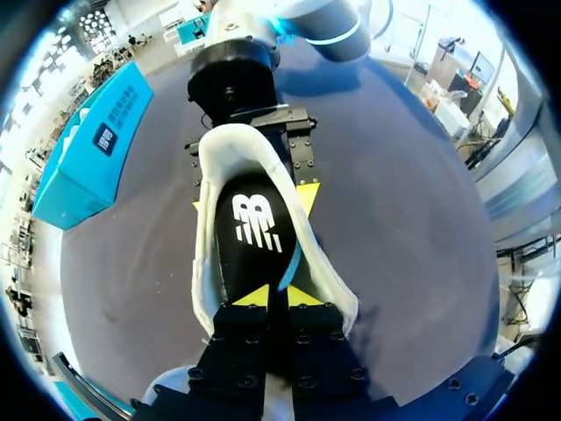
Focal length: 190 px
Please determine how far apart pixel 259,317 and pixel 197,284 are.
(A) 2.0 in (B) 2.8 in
(A) 2.0 in
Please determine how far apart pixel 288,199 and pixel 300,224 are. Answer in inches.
0.6 in
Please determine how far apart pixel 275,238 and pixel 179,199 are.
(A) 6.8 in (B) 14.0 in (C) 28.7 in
(A) 6.8 in
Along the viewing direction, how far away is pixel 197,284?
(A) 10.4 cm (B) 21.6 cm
(A) 10.4 cm
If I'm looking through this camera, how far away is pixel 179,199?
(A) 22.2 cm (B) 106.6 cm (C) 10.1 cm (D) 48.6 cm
(A) 22.2 cm
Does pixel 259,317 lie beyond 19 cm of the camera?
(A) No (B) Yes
(A) No
